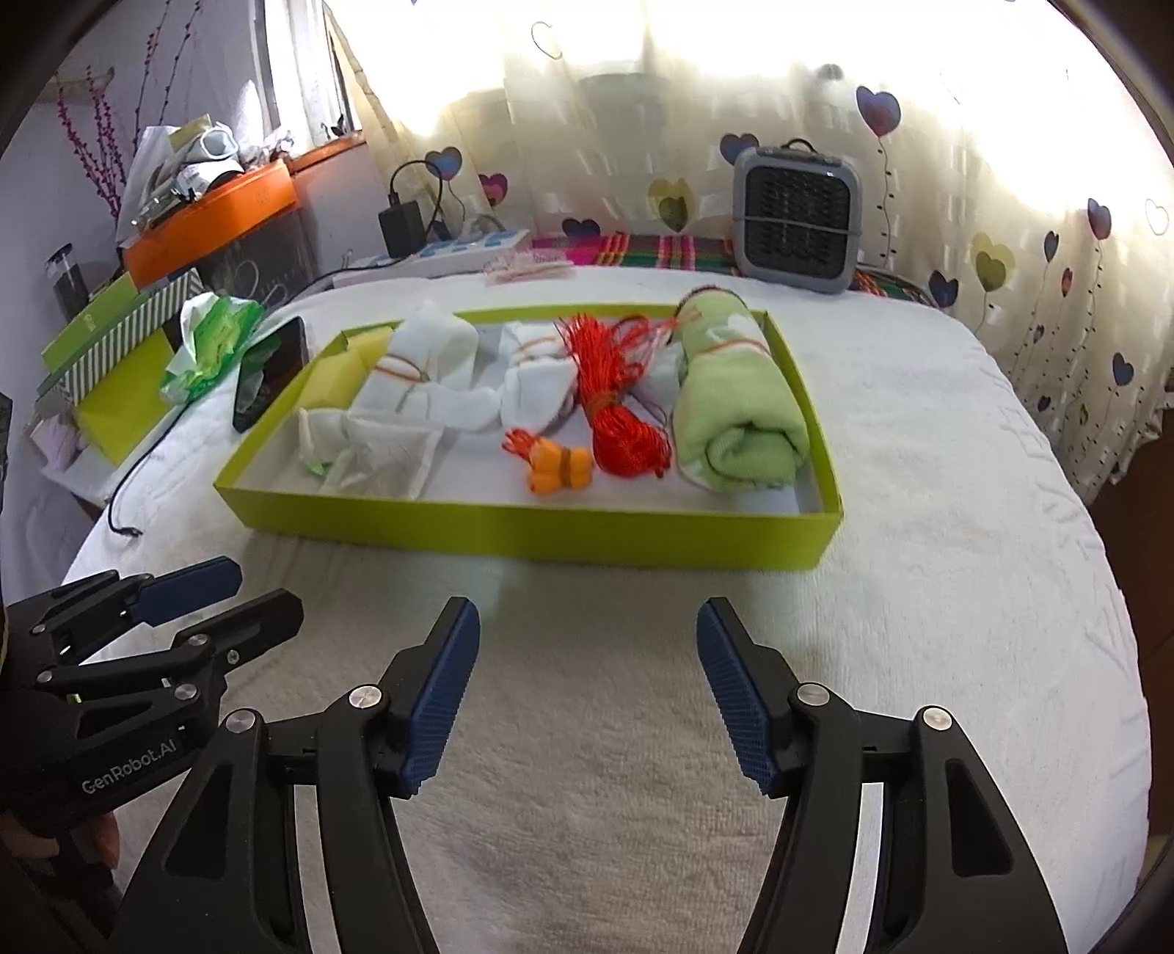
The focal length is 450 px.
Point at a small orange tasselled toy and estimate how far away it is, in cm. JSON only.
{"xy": [556, 465], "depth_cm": 17.5}
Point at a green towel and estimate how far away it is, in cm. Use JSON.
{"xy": [739, 428], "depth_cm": 15.8}
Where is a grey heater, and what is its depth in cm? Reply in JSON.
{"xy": [797, 203], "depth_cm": 29.5}
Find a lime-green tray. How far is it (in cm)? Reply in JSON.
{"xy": [527, 531], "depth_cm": 15.3}
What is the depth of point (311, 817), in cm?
10.2
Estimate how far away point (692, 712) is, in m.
0.125
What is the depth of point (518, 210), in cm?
48.9
